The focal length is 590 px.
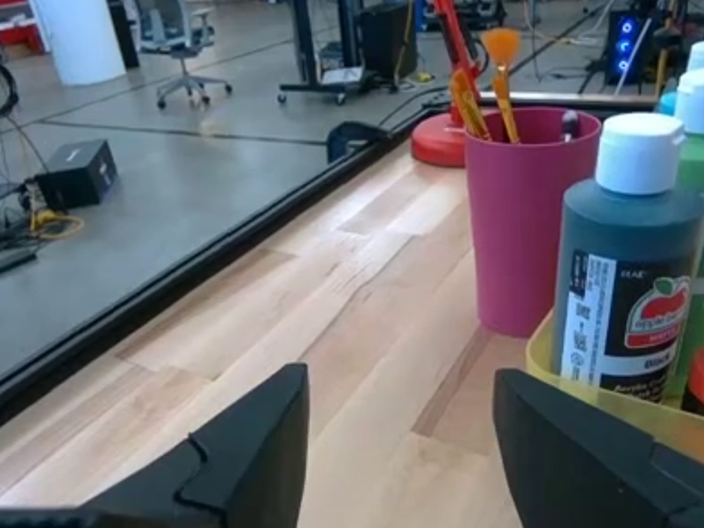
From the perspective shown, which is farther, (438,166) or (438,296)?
(438,166)

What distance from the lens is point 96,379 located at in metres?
0.374

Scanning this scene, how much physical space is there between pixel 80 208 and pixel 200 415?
264.0cm

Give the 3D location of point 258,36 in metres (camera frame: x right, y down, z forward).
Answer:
(-0.806, -1.940, 5.071)

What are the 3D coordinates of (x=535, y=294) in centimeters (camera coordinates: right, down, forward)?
(11.1, 1.9, 35.3)

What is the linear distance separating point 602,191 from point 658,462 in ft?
0.552

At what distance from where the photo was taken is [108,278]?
2071 millimetres

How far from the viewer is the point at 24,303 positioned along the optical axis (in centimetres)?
201.3

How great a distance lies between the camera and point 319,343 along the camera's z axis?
0.383 m

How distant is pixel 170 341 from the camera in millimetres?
402

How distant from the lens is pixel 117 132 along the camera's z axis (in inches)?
139.99

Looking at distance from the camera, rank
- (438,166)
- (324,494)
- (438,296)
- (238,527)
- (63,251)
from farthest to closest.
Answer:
1. (63,251)
2. (438,166)
3. (438,296)
4. (324,494)
5. (238,527)

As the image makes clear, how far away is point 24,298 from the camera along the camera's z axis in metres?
2.038

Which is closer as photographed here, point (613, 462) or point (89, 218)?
point (613, 462)

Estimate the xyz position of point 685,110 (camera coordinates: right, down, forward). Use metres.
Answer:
(0.147, -0.067, 0.259)

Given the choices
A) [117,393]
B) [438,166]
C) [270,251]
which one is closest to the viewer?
[117,393]

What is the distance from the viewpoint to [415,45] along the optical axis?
366.5cm

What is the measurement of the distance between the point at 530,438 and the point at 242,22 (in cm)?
593.0

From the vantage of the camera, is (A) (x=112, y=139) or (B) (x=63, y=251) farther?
(A) (x=112, y=139)

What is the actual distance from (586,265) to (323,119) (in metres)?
3.078

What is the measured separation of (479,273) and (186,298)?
227mm

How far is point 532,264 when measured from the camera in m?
0.342

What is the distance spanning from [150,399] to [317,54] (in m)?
3.690
